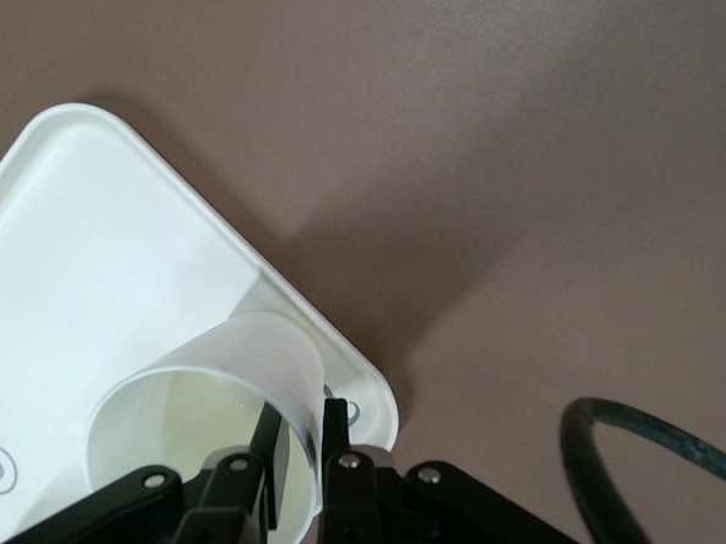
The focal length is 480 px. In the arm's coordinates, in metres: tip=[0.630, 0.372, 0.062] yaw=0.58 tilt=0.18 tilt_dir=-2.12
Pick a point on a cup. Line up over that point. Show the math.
Cup: pixel (216, 366)
Where the gripper would land: (326, 368)
Error right in the image ≈ -0.023 m
Error up in the image ≈ 0.029 m
Image right, in the arm's axes = (cos(yaw), sin(yaw)) = (cos(0.58), sin(0.58)) = (0.836, 0.548)
Image up, in the arm's axes = (-sin(yaw), cos(yaw)) = (-0.548, 0.836)
Move = error right × image right + error up × image up = -0.023 × (0.836, 0.548) + 0.029 × (-0.548, 0.836) = (-0.035, 0.012) m
New position = tip + move = (0.630, 0.372) + (-0.035, 0.012) = (0.595, 0.384) m
Distance to move = √((-0.035)² + 0.012²) = 0.037 m
Already lined up (within 0.02 m)? 0.037 ≥ 0.02, so no
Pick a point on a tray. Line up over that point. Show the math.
Tray: pixel (64, 237)
Where the gripper would land: (326, 368)
Error right in the image ≈ -0.129 m
Error up in the image ≈ 0.055 m
Image right, in the arm's axes = (cos(yaw), sin(yaw)) = (cos(0.58), sin(0.58)) = (0.836, 0.548)
Image up, in the arm's axes = (-sin(yaw), cos(yaw)) = (-0.548, 0.836)
Move = error right × image right + error up × image up = -0.129 × (0.836, 0.548) + 0.055 × (-0.548, 0.836) = (-0.138, -0.025) m
New position = tip + move = (0.630, 0.372) + (-0.138, -0.025) = (0.492, 0.347) m
Distance to move = √((-0.138)² + (-0.025)²) = 0.140 m
Already lined up (within 0.02 m)? 0.140 ≥ 0.02, so no
